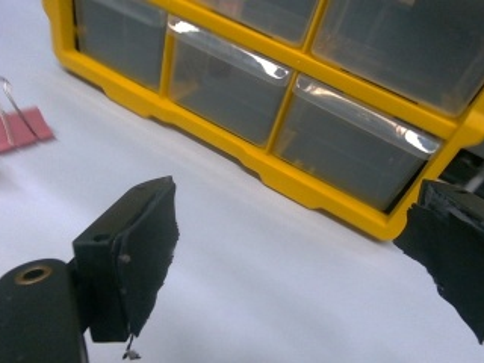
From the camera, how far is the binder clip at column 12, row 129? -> 10.0in.
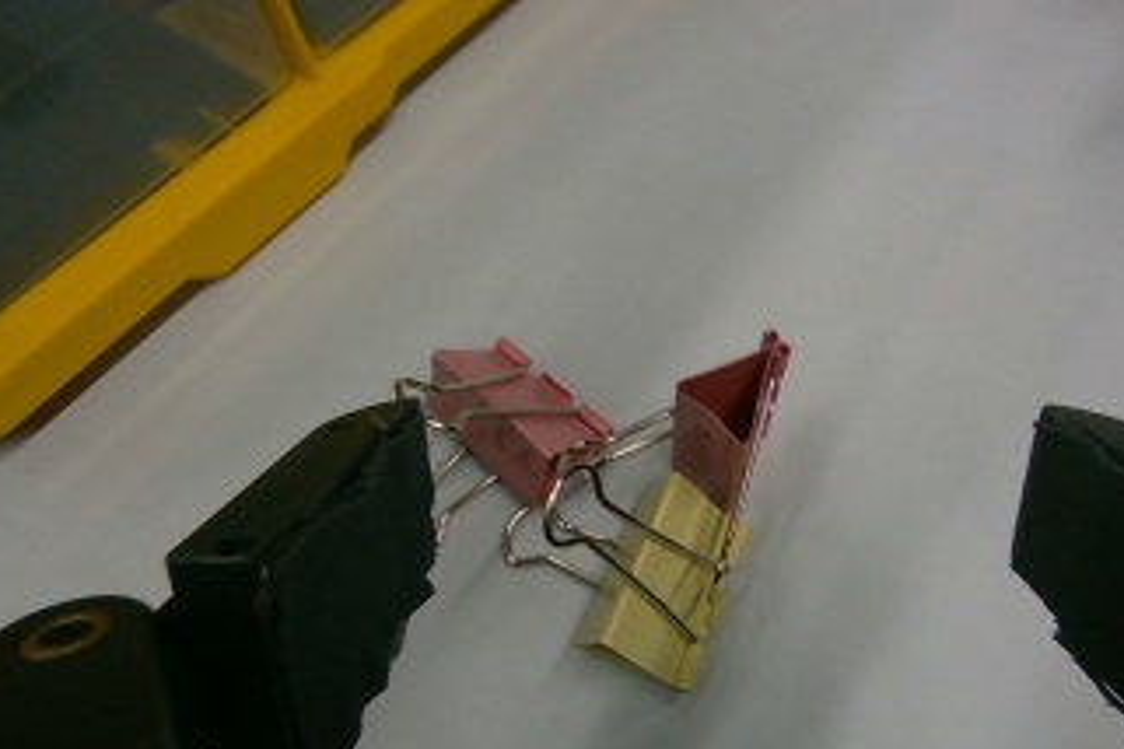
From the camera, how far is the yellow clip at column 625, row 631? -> 6.3in.
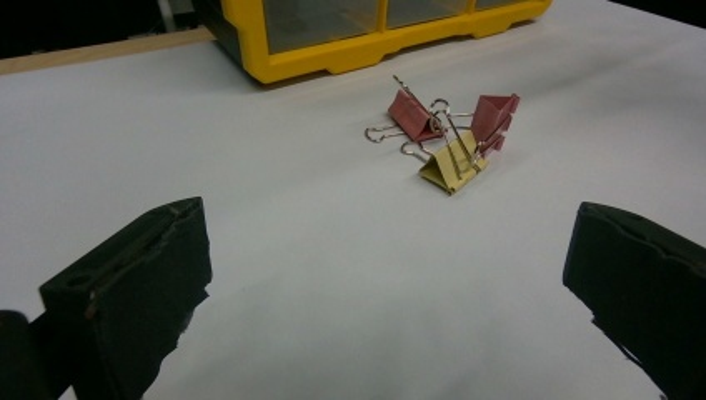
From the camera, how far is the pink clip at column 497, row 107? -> 9.3in.
